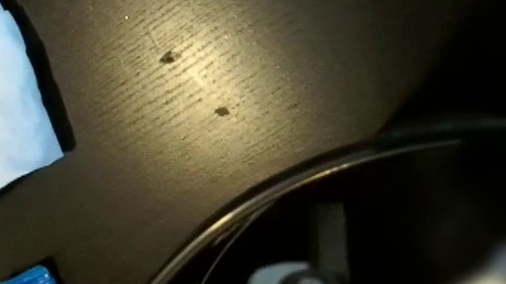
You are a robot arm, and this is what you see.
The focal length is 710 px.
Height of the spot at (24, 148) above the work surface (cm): 4.0
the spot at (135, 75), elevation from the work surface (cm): 0.0
